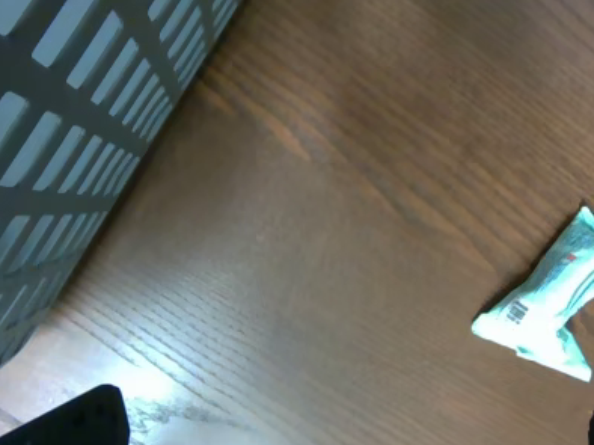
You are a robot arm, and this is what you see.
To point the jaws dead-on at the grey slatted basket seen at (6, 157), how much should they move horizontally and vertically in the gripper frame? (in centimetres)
10.3 cm to the left, then 3.2 cm up
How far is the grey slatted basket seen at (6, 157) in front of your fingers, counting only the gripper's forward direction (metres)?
0.069 m
